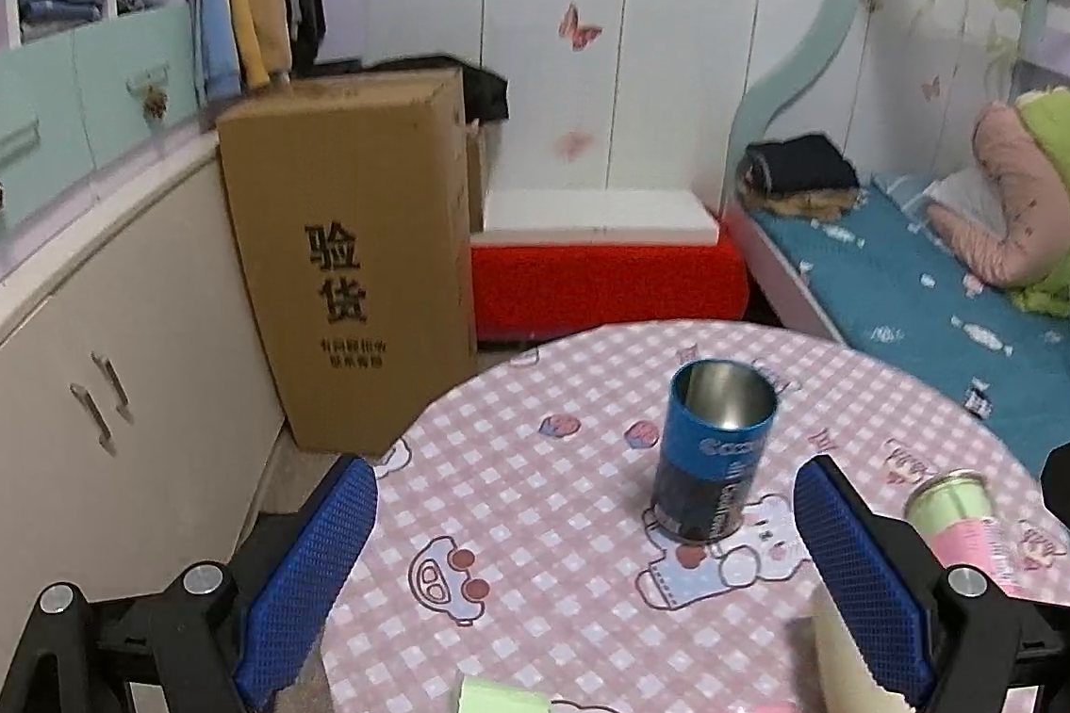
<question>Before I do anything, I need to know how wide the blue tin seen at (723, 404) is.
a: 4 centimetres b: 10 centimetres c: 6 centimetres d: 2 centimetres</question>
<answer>c</answer>
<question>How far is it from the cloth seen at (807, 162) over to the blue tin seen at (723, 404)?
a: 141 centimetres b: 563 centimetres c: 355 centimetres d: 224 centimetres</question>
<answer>a</answer>
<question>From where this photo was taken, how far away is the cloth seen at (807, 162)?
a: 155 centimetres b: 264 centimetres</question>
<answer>a</answer>
